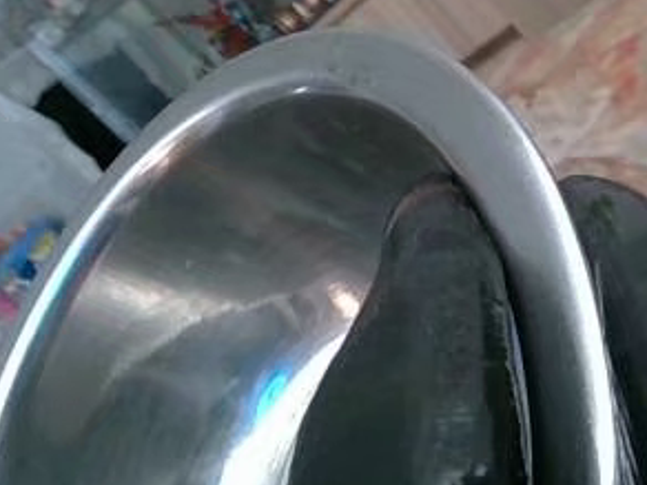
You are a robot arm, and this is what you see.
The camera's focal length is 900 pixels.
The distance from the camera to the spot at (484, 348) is 7 centimetres.
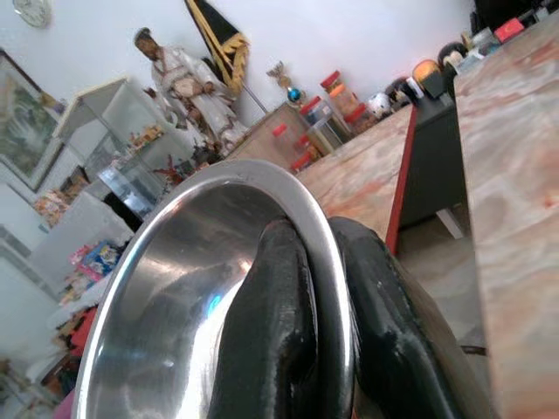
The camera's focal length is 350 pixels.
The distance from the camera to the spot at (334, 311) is 7 centimetres.
